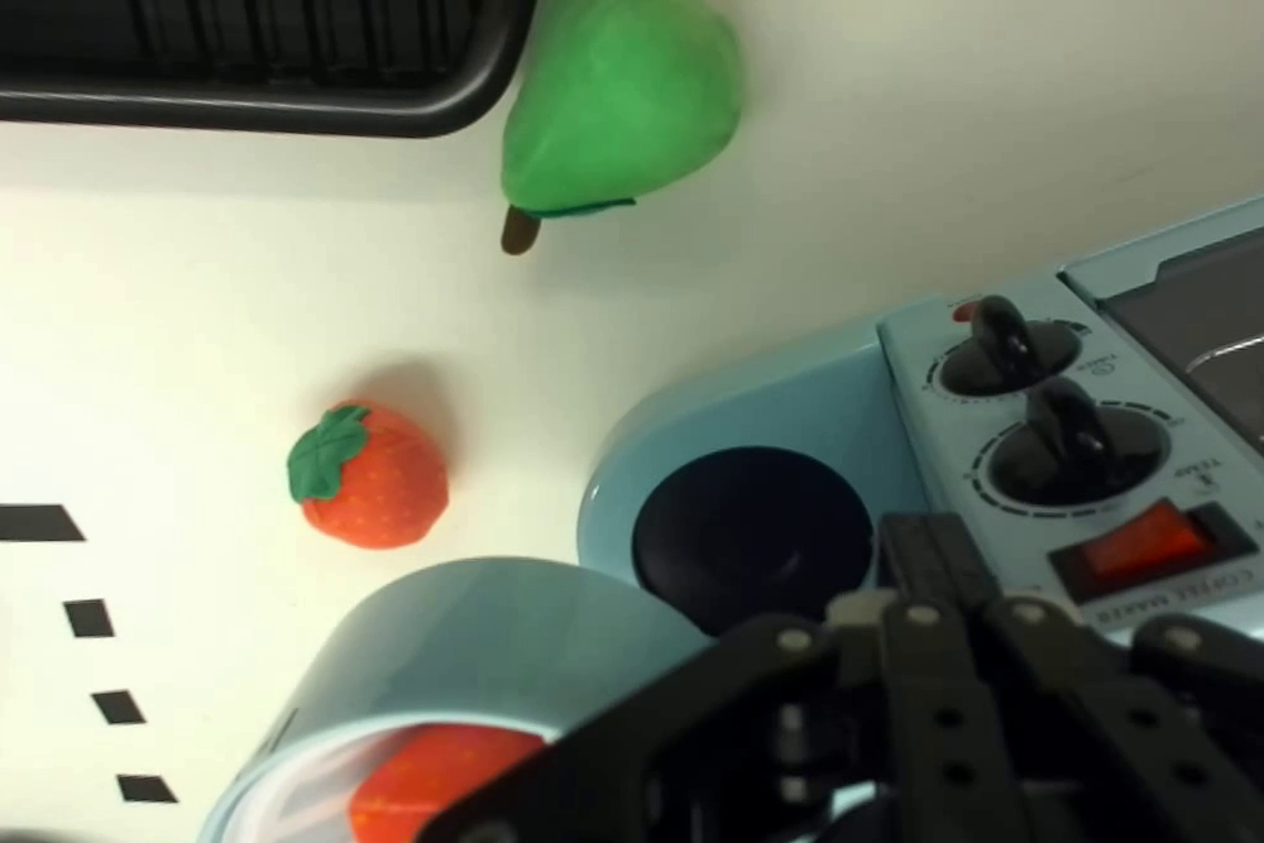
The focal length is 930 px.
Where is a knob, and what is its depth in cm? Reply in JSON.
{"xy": [1086, 450], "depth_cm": 18.9}
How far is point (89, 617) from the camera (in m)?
0.395
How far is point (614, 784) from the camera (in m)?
0.094
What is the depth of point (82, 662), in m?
0.406
